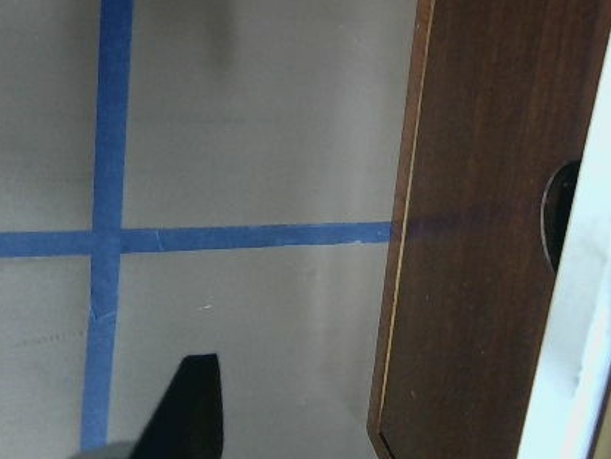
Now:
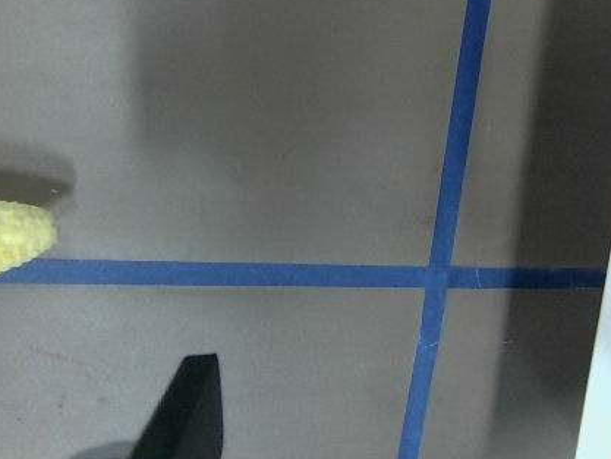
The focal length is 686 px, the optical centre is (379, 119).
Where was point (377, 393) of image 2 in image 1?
[45, 372]
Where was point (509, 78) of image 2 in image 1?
[173, 9]
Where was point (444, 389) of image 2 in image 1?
[132, 362]
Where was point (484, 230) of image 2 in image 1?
[161, 187]
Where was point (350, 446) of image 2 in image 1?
[20, 430]
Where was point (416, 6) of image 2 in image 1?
out of view
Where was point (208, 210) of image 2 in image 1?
out of view
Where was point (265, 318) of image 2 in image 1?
out of view
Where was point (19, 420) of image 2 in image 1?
out of view
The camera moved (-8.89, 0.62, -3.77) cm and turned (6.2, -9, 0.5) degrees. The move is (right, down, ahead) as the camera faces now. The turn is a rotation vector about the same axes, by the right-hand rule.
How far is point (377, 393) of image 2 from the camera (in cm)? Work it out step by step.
Match in image 1: (45, 372)
Lens distortion: small
With the camera's turn undone = (45, 372) rotated by (-6.2, 9, -0.5) degrees = (160, 444)
Shift in x = 160 - 377 = -217 px
Pixels from centre = 160 - 379 = -219 px
Depth = (focal length · move right - pixels from centre · move ahead) / shift = (686 · (-8.89) - (-219) · (-3.77)) / (-217) = (-6098.54 - 825.63) / (-217) = -6924.17 / (-217) = 31.9 cm
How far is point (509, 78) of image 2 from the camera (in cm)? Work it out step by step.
Match in image 1: (173, 9)
Lens distortion: small
With the camera's turn undone = (173, 9) rotated by (-6.2, 9, -0.5) degrees = (287, 88)
Shift in x = 287 - 509 = -222 px
Pixels from centre = 287 - 379 = -92 px
Depth = (focal length · move right - pixels from centre · move ahead) / shift = (686 · (-8.89) - (-92) · (-3.77)) / (-222) = (-6098.54 - 346.84) / (-222) = -6445.38 / (-222) = 29.0 cm
